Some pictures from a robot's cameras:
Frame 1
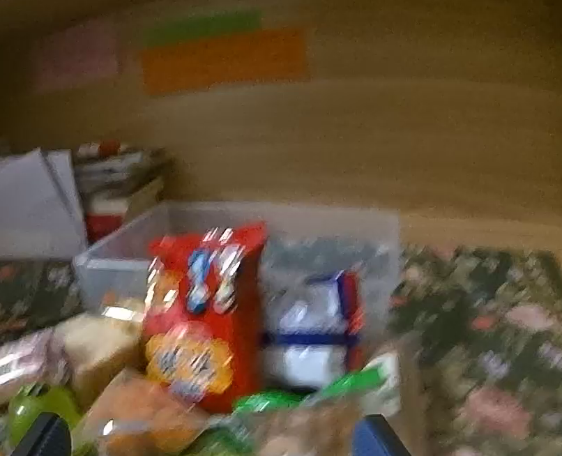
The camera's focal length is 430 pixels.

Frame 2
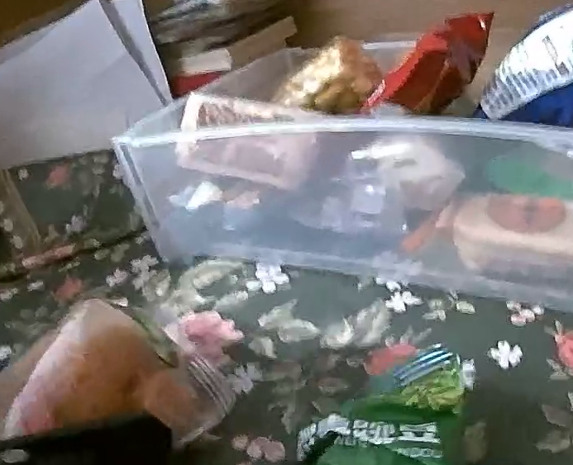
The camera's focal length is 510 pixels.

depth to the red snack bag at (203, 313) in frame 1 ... 244 millimeters
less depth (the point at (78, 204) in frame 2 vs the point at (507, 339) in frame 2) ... the point at (507, 339) in frame 2
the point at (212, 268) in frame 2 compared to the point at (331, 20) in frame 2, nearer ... the point at (212, 268) in frame 2
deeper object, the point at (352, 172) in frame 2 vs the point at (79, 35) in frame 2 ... the point at (79, 35) in frame 2
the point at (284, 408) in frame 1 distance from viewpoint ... 192 millimeters
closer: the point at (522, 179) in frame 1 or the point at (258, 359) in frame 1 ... the point at (258, 359) in frame 1
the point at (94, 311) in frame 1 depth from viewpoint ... 341 millimeters
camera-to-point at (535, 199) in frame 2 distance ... 154 millimeters
